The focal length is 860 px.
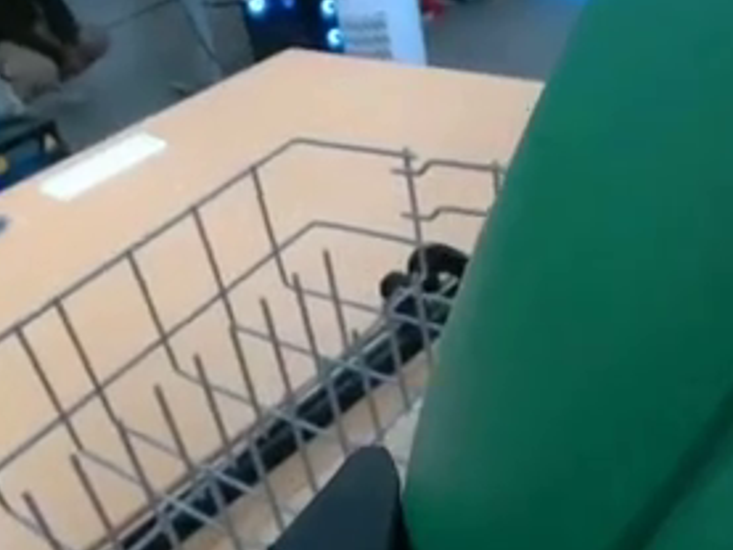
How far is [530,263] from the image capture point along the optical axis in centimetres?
7.1

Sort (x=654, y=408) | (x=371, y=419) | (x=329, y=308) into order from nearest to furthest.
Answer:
(x=654, y=408)
(x=371, y=419)
(x=329, y=308)

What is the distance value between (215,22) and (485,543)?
392.9cm

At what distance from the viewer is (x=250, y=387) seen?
2.212ft

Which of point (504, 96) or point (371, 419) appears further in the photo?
point (504, 96)

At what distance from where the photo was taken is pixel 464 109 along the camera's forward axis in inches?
45.47

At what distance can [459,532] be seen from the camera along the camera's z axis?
0.07 meters

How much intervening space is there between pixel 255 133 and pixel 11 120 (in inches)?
54.63

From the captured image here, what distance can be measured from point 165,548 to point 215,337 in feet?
0.82

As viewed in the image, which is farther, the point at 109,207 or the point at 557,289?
the point at 109,207

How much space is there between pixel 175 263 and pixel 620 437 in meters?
0.89

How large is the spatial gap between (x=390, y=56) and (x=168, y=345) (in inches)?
44.53

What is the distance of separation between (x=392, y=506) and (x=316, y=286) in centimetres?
73.0

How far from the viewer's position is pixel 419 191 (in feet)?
3.13

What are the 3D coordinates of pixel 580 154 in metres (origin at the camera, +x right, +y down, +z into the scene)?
(0.016, -0.009, 0.068)

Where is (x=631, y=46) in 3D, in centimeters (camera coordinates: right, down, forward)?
(2.0, -1.7, 6.6)

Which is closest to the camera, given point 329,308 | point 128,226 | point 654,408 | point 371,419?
point 654,408

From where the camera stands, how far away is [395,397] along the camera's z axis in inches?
25.88

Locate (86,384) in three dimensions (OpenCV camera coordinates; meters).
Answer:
(-0.252, 0.099, 0.754)

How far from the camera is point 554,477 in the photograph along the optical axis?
0.07m

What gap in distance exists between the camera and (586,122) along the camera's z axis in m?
0.07

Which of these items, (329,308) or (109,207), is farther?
(109,207)

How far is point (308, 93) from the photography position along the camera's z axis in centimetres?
132.2
